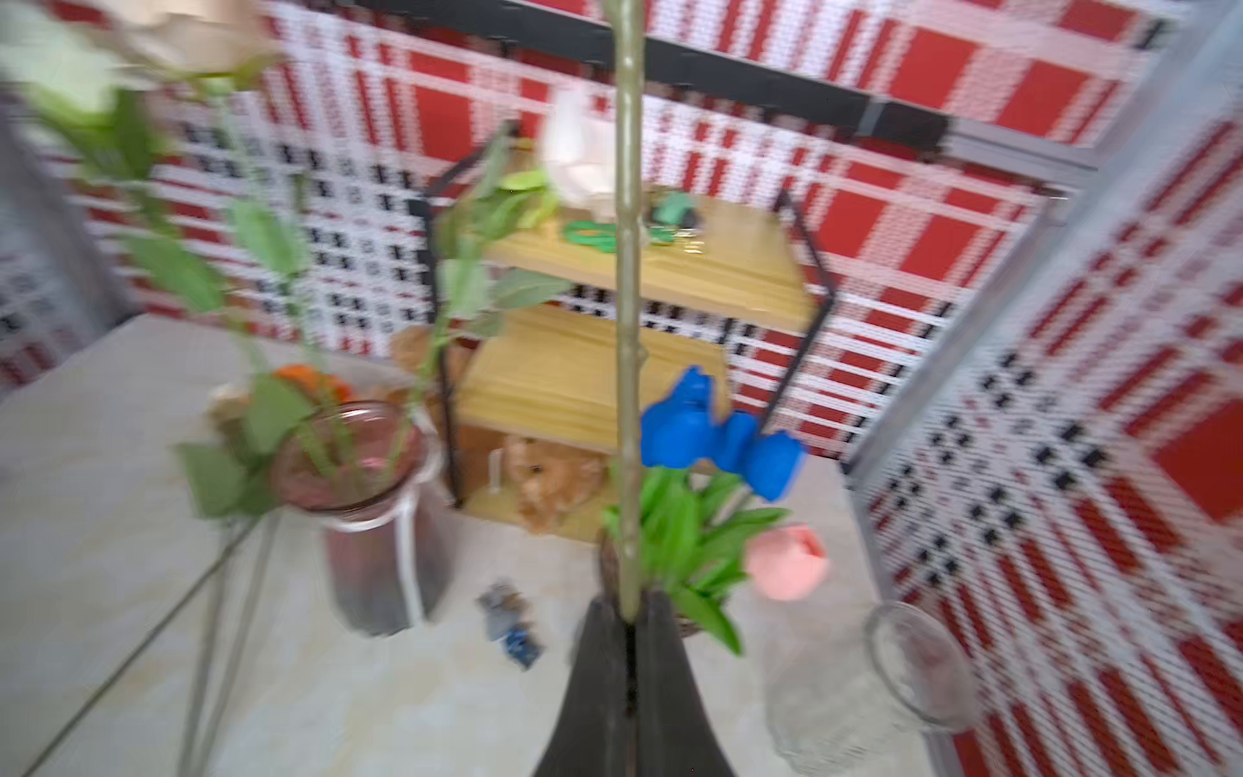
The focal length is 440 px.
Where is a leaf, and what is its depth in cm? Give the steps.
Position in the image: (213, 471)
Edge pixels: (203, 443), (229, 511)
Apparent span = √((229 − 203)² + (511 − 443)²) = 73 px
Physical span ≈ 7.6 cm
Distance from the camera = focal length × physical span ÷ apparent span = 440 × 7.6 ÷ 73 = 45.8 cm
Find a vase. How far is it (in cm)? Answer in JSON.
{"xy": [377, 508], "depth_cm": 31.5}
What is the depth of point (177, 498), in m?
0.486
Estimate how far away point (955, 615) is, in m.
0.533
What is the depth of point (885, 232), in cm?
52.1
